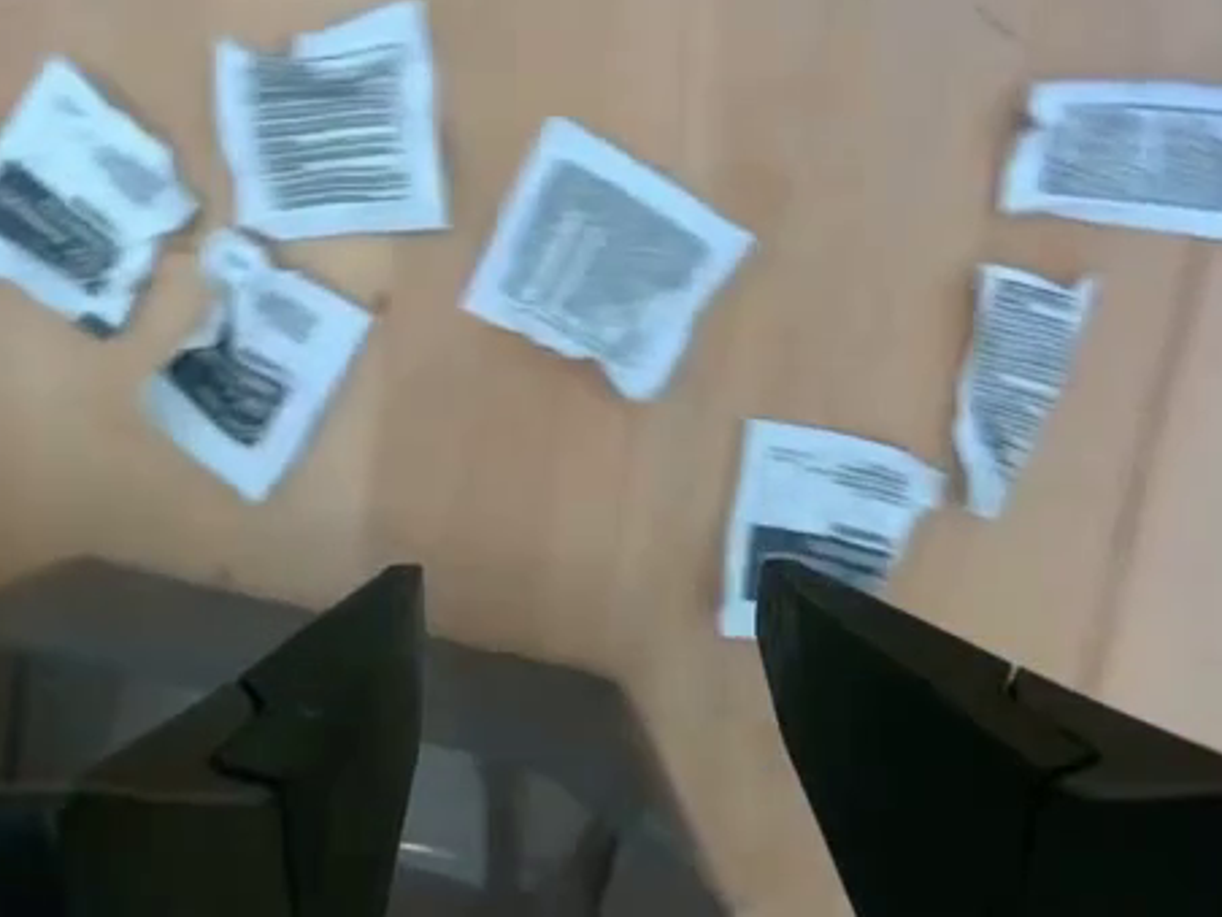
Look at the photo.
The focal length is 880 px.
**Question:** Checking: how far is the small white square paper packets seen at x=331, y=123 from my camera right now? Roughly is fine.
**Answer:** Around 21cm.

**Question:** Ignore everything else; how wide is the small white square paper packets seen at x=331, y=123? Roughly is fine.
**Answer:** I'd estimate 5cm.

